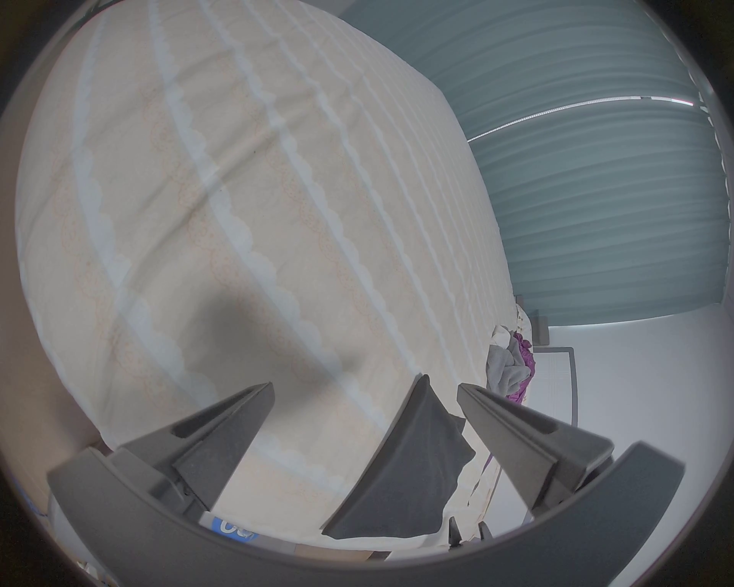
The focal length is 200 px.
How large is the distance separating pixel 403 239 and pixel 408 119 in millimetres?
295

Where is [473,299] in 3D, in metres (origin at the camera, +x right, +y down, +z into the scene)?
(0.251, 0.013, 0.431)

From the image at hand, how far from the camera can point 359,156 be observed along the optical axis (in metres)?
0.20

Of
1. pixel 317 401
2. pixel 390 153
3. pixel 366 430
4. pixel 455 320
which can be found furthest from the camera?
pixel 455 320

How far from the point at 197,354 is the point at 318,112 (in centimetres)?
24.0

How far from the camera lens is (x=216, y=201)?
0.10 meters

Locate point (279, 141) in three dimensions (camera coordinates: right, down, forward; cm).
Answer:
(-7.2, -12.6, 13.2)

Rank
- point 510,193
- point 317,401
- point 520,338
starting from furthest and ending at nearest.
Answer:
point 510,193, point 520,338, point 317,401

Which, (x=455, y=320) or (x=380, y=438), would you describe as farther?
(x=455, y=320)

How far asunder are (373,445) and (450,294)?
0.26 m

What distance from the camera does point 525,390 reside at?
602mm

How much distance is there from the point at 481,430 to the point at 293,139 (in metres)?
0.23

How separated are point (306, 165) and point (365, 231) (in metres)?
0.08

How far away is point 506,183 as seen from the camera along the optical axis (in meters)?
1.10

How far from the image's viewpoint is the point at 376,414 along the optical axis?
18.2cm

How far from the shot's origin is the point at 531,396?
1018 millimetres

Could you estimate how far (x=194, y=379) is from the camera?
0.279 feet

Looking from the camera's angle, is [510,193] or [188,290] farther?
[510,193]

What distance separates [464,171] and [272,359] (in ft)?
2.61

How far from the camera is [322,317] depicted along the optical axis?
15.2 centimetres

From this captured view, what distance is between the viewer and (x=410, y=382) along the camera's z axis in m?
0.23

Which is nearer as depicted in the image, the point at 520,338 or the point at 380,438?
the point at 380,438

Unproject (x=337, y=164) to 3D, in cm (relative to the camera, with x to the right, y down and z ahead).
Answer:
(-2.9, -12.8, 17.5)
